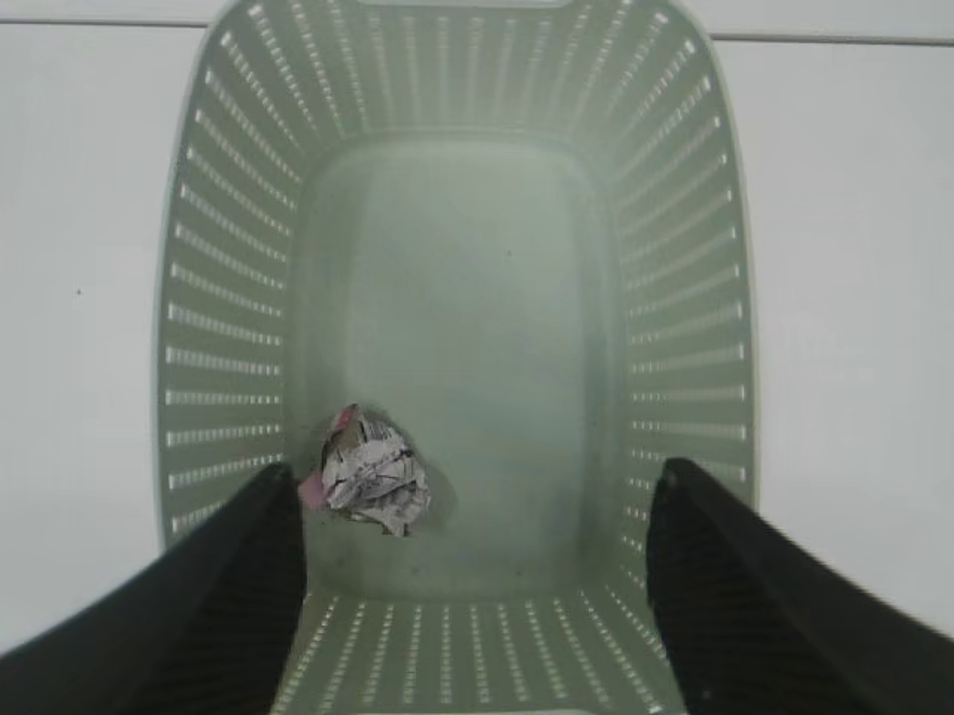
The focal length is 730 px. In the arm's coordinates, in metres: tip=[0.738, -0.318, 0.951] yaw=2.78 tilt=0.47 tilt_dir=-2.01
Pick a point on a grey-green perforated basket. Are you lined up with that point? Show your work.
Grey-green perforated basket: at (458, 216)
Spot straight below the gripper: (451, 415)
Gap right in the picture: about 0.004 m
Gap up in the picture: about 0.077 m
Picture right, in the arm's axes = (cos(yaw), sin(yaw)) = (cos(2.78), sin(2.78)) = (-0.935, 0.354)
Picture up, in the arm's axes = (-sin(yaw), cos(yaw)) = (-0.354, -0.935)
Move = gap right * picture right + gap up * picture up = 0.004 * (-0.935, 0.354) + 0.077 * (-0.354, -0.935) = (-0.031, -0.071) m
New position = tip + move = (0.738, -0.318) + (-0.031, -0.071) = (0.707, -0.389) m
Length of the move = sqrt((-0.031)^2 + (-0.071)^2) = 0.077 m
Lined up (within 0.02 m)? 0.077 >= 0.02, so no
